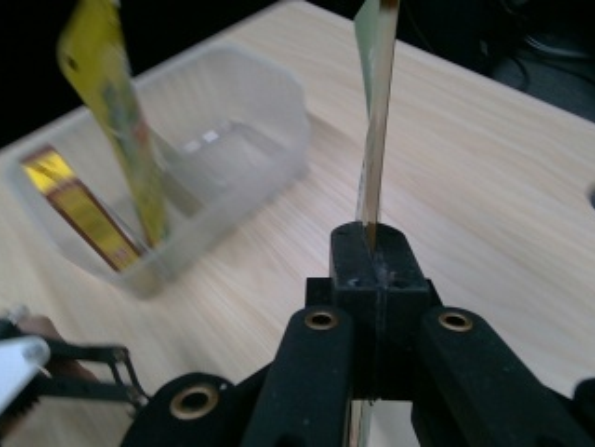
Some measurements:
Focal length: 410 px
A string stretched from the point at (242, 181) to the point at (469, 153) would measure 22.9 cm.
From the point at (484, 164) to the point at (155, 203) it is 30.6 cm.
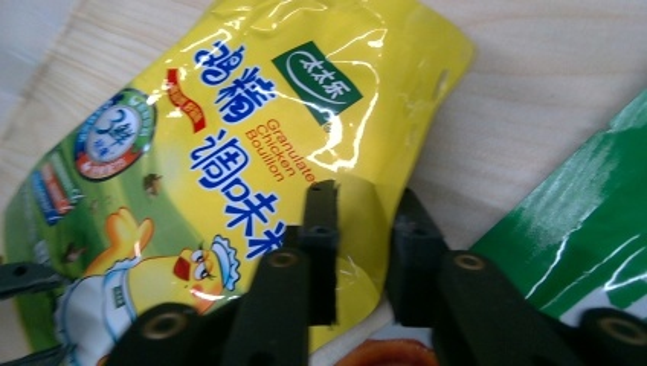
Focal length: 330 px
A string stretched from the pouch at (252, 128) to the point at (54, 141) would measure 14.4 cm.
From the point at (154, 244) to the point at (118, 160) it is 4.1 cm.
